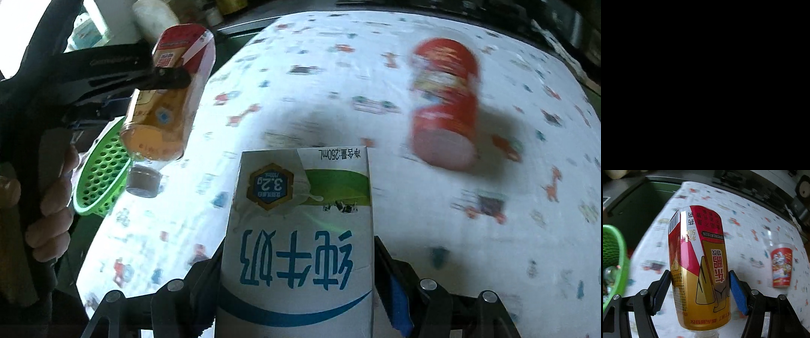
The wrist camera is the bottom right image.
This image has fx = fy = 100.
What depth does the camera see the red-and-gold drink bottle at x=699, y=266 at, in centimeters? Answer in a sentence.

From where the picture was taken, the red-and-gold drink bottle at x=699, y=266 is about 9.4 centimeters away.

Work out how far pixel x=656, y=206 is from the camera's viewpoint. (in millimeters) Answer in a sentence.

From where the picture was taken, pixel x=656, y=206 is about 663 millimeters away.

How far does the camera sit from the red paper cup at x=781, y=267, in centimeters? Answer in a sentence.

The z-distance from the camera to the red paper cup at x=781, y=267 is 22.3 centimeters.

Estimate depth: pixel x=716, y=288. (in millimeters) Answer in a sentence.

Pixel x=716, y=288 lies at roughly 96 millimeters from the camera.

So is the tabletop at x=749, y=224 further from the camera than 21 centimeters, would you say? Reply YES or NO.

YES

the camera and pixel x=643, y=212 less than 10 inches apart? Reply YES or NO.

NO

